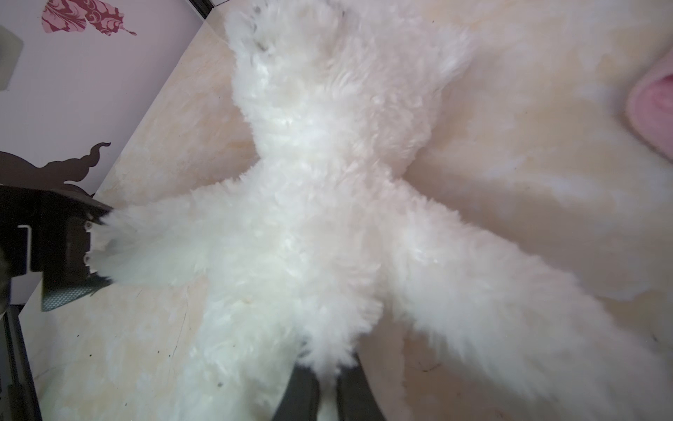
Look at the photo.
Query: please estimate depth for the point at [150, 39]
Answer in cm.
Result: 54.9
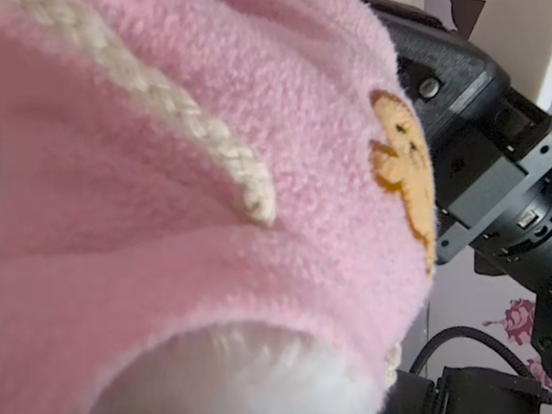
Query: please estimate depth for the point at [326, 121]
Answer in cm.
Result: 9.3
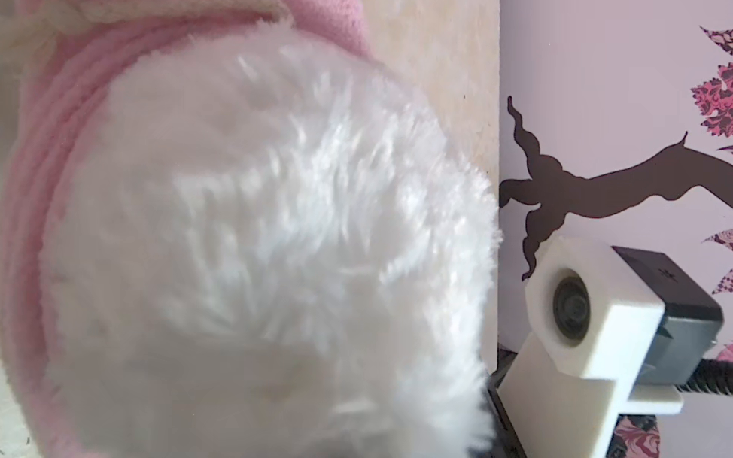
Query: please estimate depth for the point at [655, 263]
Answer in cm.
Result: 16.7
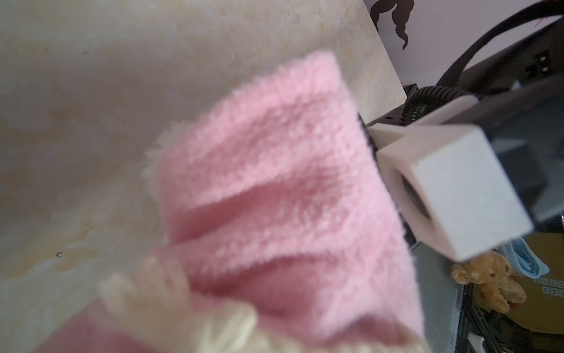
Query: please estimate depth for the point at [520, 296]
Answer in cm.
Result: 63.0
